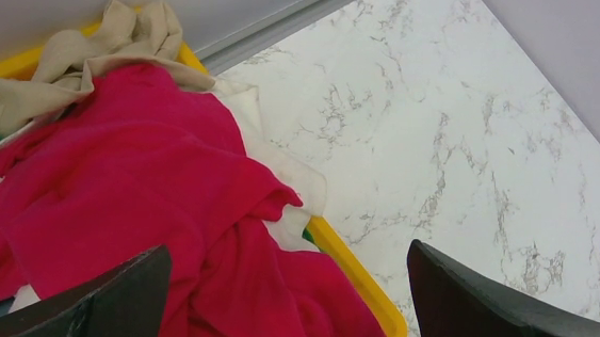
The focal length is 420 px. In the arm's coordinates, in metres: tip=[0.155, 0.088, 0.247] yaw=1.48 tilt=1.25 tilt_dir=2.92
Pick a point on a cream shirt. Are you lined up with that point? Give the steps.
Cream shirt: pixel (104, 48)
Going straight down, the gripper lands at: (219, 296)
Offset right in the picture: about -0.091 m
Offset up in the picture: about 0.188 m
Picture right, in the arm's axes = (cos(yaw), sin(yaw)) = (cos(1.48), sin(1.48)) = (0.091, 0.996)
Picture up, in the arm's axes = (-sin(yaw), cos(yaw)) = (-0.996, 0.091)
Move = offset right * picture right + offset up * picture up = -0.091 * (0.091, 0.996) + 0.188 * (-0.996, 0.091) = (-0.196, -0.074) m
Goal = tip + move = (0.155, 0.088) + (-0.196, -0.074) = (-0.041, 0.014) m
Length of the move = sqrt((-0.196)^2 + (-0.074)^2) = 0.210 m
Lined up (within 0.02 m)? 0.210 >= 0.02, so no
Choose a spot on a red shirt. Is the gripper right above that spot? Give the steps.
Red shirt: pixel (136, 224)
Going straight down, the gripper lands at: (219, 296)
Offset right in the picture: about -0.052 m
Offset up in the picture: about 0.033 m
Picture right, in the arm's axes = (cos(yaw), sin(yaw)) = (cos(1.48), sin(1.48)) = (0.091, 0.996)
Picture up, in the arm's axes = (-sin(yaw), cos(yaw)) = (-0.996, 0.091)
Move = offset right * picture right + offset up * picture up = -0.052 * (0.091, 0.996) + 0.033 * (-0.996, 0.091) = (-0.038, -0.049) m
Goal = tip + move = (0.155, 0.088) + (-0.038, -0.049) = (0.117, 0.039) m
Length of the move = sqrt((-0.038)^2 + (-0.049)^2) = 0.062 m
Lined up (within 0.02 m)? 0.062 >= 0.02, so no
